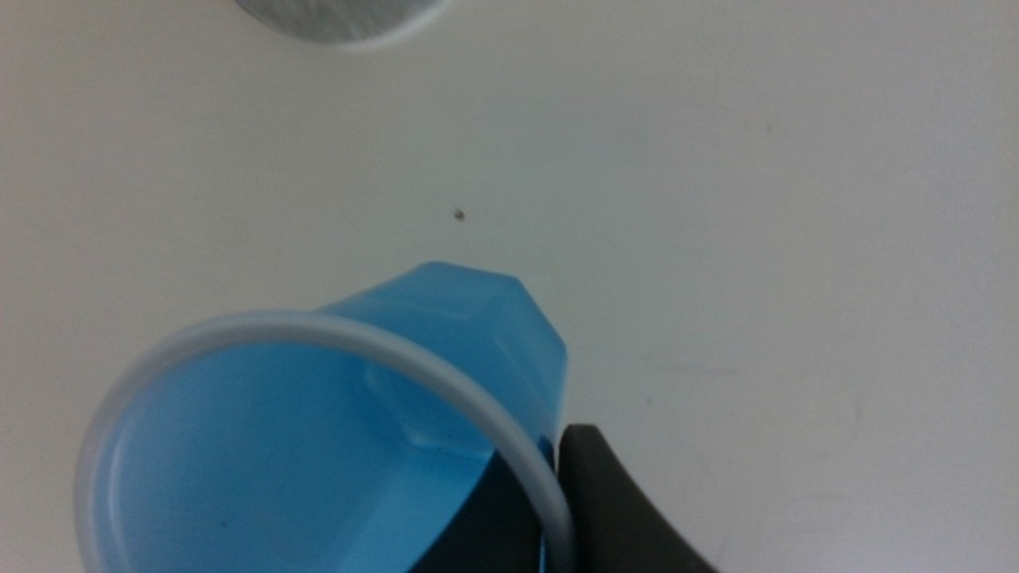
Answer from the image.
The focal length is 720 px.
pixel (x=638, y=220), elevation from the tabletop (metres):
0.000
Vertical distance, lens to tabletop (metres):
0.231
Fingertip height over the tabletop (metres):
0.118
